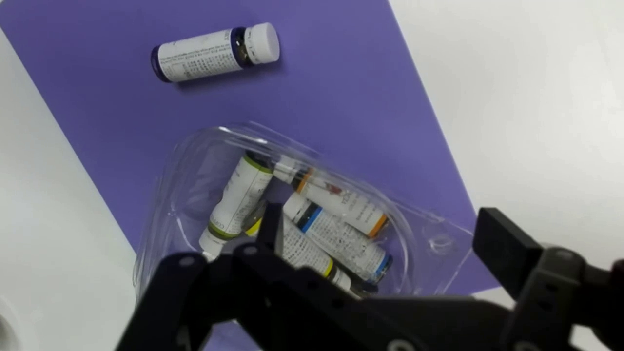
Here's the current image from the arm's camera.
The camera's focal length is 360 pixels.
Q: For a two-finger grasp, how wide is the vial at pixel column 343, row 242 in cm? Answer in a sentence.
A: The breadth of the vial at pixel column 343, row 242 is about 2.3 centimetres.
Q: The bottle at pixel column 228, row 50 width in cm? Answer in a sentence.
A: Measured across, the bottle at pixel column 228, row 50 comes to 2.4 centimetres.
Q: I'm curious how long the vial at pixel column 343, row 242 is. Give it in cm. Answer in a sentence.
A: The longest measurement of the vial at pixel column 343, row 242 is around 7.9 centimetres.
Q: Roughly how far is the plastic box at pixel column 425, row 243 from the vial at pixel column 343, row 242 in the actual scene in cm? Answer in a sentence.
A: distance from the plastic box at pixel column 425, row 243 to the vial at pixel column 343, row 242 is roughly 6.7 centimetres
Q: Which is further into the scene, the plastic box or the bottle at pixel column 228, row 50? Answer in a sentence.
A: Ranking the plastic box and the bottle at pixel column 228, row 50 by depth, the farther comes out as the bottle.
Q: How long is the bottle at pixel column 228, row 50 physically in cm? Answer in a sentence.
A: Measured end to end, the bottle at pixel column 228, row 50 is approximately 8.2 centimetres.
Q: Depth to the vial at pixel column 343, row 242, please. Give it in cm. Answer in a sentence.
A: The z-distance from the camera to the vial at pixel column 343, row 242 is 23.1 centimetres.
